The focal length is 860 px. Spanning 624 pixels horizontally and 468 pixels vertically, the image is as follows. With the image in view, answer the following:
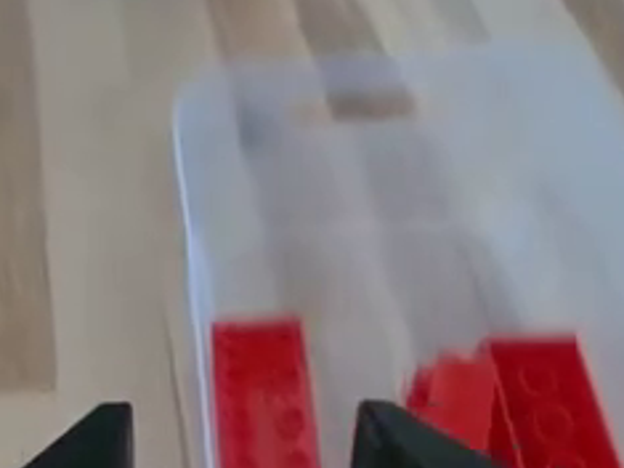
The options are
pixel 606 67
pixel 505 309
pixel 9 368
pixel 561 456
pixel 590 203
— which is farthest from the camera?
pixel 606 67

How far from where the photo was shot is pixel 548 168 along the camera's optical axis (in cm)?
38.8

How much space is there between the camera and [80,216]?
34.9cm

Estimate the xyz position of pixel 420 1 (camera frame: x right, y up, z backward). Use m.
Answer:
(0.051, 0.115, -0.452)

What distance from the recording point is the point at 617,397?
1.058ft

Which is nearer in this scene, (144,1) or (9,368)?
(9,368)

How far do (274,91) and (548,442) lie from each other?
0.664ft

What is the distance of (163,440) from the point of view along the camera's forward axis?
292mm

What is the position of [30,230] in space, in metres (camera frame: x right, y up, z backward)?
(-0.116, 0.002, -0.342)

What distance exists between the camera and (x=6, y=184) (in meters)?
0.355

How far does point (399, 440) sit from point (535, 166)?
1.019ft

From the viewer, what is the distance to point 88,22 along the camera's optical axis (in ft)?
1.390

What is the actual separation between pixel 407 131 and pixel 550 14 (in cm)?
11.2

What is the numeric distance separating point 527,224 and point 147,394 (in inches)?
6.69

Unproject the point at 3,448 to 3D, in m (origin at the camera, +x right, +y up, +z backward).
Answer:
(-0.107, -0.074, -0.283)

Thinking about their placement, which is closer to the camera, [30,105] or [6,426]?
[6,426]

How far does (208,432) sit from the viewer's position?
29.1cm

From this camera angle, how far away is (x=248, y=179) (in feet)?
1.212

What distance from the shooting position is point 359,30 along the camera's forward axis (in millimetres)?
436

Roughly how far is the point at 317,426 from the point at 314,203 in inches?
4.01

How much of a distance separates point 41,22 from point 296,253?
187 mm

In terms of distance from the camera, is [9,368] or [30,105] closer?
[9,368]

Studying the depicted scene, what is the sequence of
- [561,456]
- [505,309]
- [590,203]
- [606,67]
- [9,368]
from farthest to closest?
[606,67]
[590,203]
[505,309]
[9,368]
[561,456]
